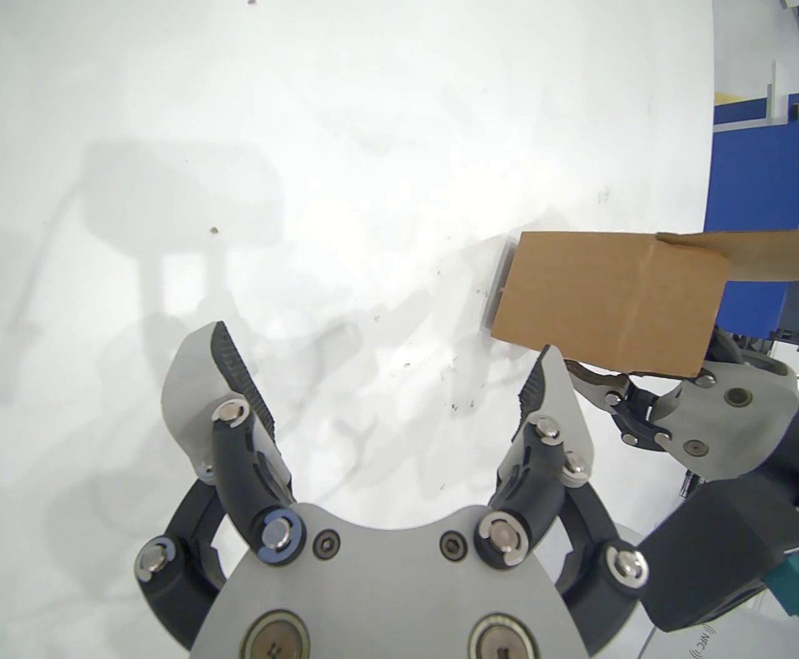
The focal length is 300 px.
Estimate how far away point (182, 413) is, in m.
0.081
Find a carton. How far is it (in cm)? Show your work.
Position in the image: (605, 300)
Opposite edges: (641, 233), (641, 374)
Size in the image = 374 - 233 = 141 px
Real size ≈ 7.8 cm
Depth = focal length * real size / size in the image = 300 * 7.8 / 141 = 16.6 cm
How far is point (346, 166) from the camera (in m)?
0.146
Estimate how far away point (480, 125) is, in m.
0.185
